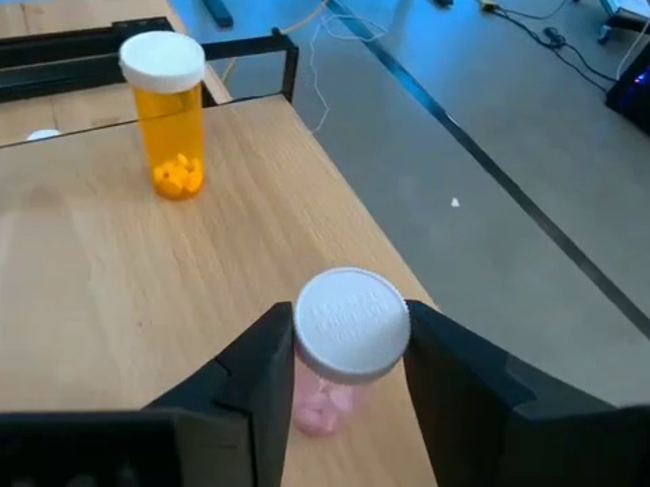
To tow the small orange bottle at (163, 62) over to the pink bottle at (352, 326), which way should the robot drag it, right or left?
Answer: right
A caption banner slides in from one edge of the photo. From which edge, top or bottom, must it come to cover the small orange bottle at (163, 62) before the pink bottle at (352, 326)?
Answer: top
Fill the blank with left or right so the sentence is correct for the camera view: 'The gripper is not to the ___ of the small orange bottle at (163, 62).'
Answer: left
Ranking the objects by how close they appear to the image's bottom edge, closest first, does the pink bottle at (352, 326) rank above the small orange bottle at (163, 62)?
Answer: yes
